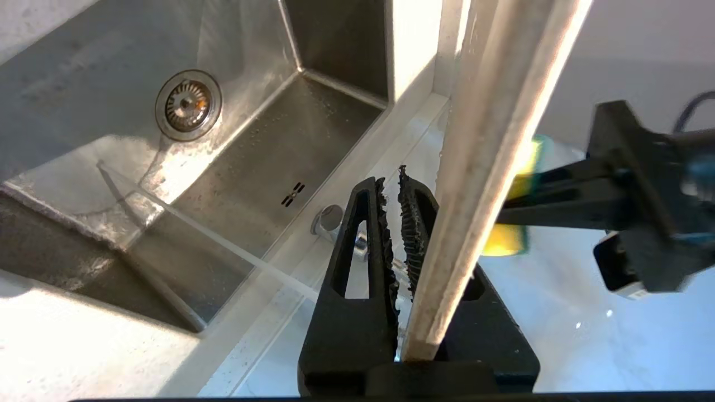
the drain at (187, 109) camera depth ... 22.3 in
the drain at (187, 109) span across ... 4.5 in
